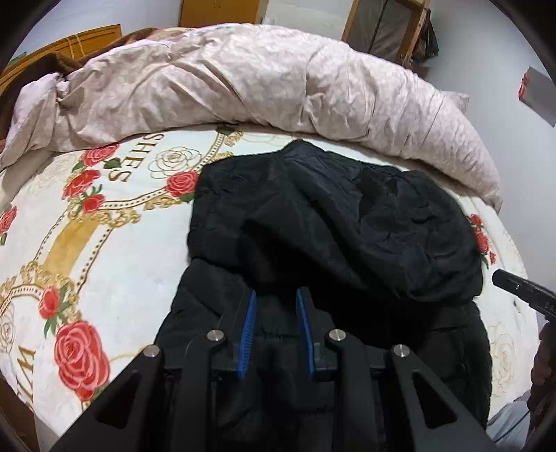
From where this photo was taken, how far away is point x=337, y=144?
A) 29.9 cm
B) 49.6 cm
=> B
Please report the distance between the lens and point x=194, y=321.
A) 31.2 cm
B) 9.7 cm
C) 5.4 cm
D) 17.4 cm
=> D
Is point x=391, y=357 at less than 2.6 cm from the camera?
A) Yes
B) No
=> B
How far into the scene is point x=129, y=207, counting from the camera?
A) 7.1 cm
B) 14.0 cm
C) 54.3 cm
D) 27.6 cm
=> D
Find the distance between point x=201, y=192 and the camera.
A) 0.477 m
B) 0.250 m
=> B
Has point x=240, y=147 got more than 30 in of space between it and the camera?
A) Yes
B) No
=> B
